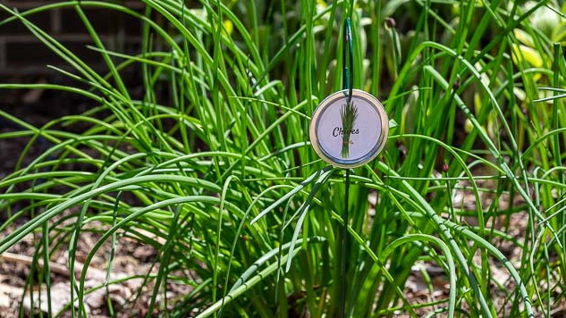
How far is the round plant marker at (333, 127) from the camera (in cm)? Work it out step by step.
Edge pixels: (347, 90), (346, 168)
Real size across the view ≈ 8.1 cm
Apparent size = √((347 − 346)² + (168 − 90)²) = 78 px
Focal length ≈ 1810 px
Distance = focal length × real size / apparent size = 1810 × 8.1 / 78 = 188.0 cm
